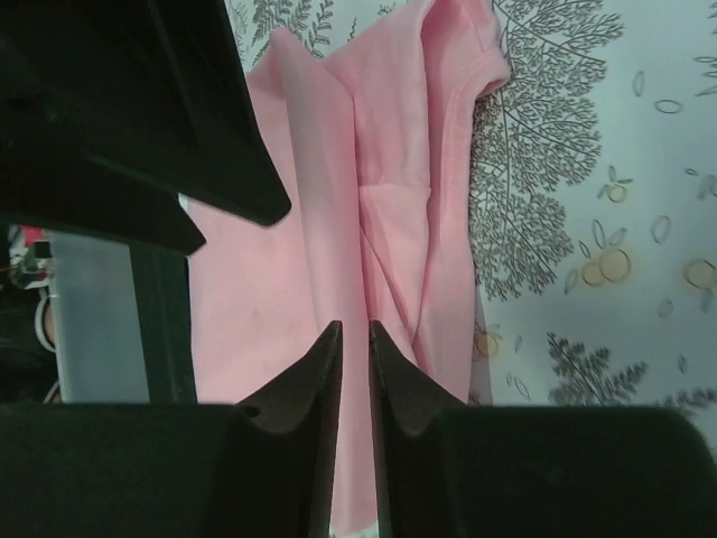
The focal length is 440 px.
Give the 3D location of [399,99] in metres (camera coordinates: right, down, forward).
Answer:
(0.019, -0.082, 0.207)

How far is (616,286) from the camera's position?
0.151 m

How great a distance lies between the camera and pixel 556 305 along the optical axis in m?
0.166

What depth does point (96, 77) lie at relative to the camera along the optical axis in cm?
10.4

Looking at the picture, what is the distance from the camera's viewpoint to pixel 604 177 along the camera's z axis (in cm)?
15.1

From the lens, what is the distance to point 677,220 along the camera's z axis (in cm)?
13.8

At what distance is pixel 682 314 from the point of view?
13.9 cm

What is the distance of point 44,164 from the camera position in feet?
0.475

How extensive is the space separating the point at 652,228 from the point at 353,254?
4.67 inches

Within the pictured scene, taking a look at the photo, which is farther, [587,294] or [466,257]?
[466,257]

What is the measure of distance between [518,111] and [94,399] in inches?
26.55

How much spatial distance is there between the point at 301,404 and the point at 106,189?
126 mm

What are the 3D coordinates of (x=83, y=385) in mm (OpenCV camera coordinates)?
(-415, 167, 656)

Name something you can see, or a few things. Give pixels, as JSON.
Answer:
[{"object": "pink t-shirt", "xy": [301, 257]}]

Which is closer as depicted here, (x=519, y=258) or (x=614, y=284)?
(x=614, y=284)

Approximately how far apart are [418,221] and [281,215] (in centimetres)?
7.8

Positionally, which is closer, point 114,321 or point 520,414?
point 520,414

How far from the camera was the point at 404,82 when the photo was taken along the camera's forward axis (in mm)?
200
